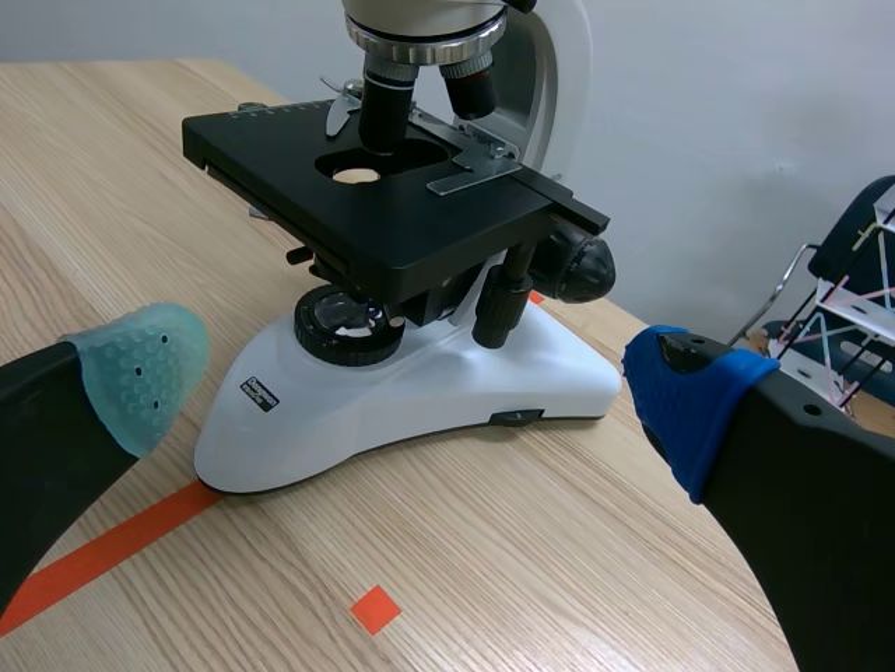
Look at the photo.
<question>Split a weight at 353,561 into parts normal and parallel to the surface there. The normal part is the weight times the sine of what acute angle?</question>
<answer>90 degrees.</answer>
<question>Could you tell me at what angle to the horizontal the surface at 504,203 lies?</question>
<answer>4 degrees.</answer>
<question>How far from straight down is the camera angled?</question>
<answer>52 degrees.</answer>
